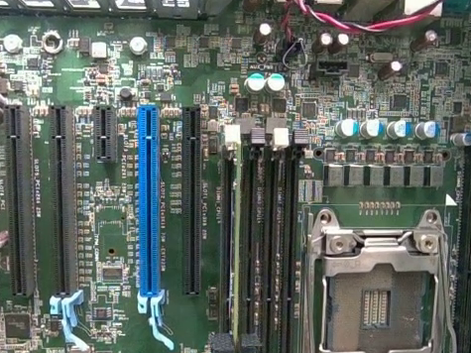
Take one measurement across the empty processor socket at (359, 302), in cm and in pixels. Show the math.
True size ≈ 7.8 cm
Edges: (303, 302), (448, 304)
Apparent size = sqrt((448 - 303)^2 + (304 - 302)^2) = 145 px
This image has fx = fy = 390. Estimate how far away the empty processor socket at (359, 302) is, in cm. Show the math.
Distance from the camera = focal length * true size / apparent size = 390 * 7.8 / 145 = 21.0 cm
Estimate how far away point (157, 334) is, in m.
0.186
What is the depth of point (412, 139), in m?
0.198
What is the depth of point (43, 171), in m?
0.189
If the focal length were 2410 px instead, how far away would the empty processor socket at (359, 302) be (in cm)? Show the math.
Distance from the camera = focal length * true size / apparent size = 2410 * 7.8 / 145 = 129.6 cm
